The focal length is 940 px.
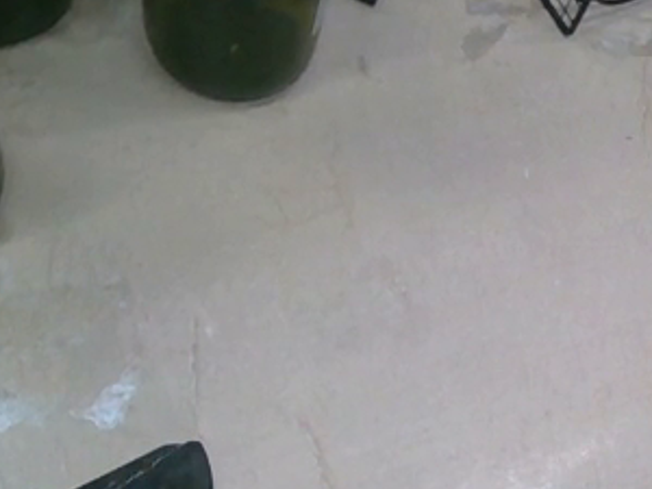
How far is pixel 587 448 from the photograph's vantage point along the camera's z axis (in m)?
0.390

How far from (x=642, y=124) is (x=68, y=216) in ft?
0.905

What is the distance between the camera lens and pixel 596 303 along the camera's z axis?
0.421 meters

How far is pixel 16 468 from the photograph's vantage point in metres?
0.355

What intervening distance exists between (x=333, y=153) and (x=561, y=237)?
4.42 inches

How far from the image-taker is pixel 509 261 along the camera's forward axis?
1.389 feet

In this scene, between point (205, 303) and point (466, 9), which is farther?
point (466, 9)

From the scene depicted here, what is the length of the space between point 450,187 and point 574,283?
73 mm

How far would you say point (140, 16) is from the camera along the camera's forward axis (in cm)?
44.7

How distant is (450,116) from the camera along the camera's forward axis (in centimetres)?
45.3

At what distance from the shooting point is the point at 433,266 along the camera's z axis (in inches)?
16.39

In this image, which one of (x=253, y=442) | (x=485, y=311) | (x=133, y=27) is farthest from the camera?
(x=133, y=27)

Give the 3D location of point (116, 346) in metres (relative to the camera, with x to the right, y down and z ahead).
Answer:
(-0.077, 0.040, 0.380)

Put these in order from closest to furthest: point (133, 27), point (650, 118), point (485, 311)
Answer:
point (485, 311)
point (133, 27)
point (650, 118)

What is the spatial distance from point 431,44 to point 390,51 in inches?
0.86

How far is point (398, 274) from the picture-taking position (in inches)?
16.21

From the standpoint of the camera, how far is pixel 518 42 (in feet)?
1.574

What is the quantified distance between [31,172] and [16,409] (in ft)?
0.318

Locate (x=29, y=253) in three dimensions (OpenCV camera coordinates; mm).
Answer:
(-110, 4, 391)

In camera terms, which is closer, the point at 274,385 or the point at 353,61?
the point at 274,385

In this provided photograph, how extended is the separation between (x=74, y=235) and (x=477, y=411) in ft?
0.573

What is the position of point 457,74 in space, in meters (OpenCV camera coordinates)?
(0.066, -0.083, 0.464)

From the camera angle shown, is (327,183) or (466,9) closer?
(327,183)
